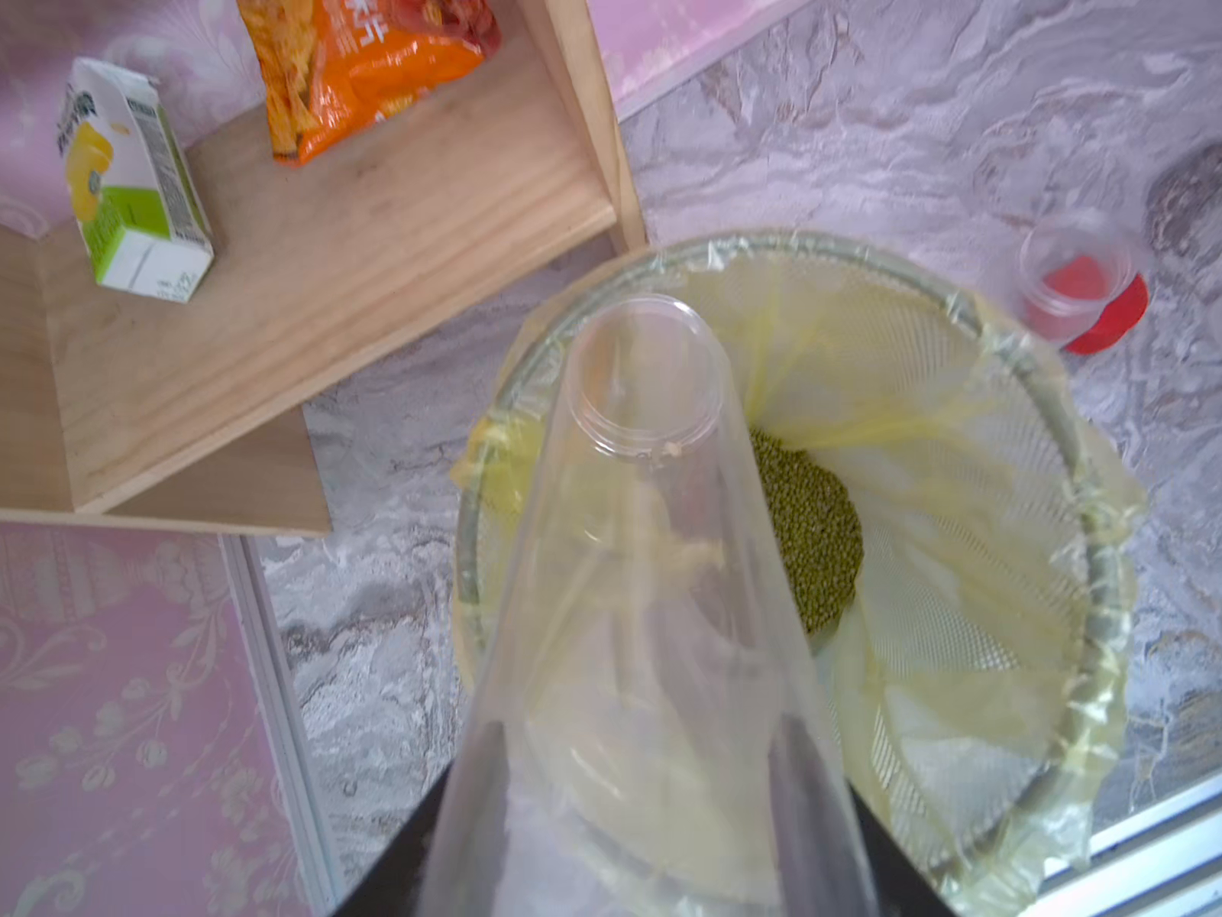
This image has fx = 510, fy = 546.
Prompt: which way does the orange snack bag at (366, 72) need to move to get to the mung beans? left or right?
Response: right

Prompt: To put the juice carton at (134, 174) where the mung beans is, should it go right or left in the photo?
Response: right

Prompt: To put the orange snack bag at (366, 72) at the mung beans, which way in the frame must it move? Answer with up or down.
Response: down

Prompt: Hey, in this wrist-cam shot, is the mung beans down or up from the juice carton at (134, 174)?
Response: down

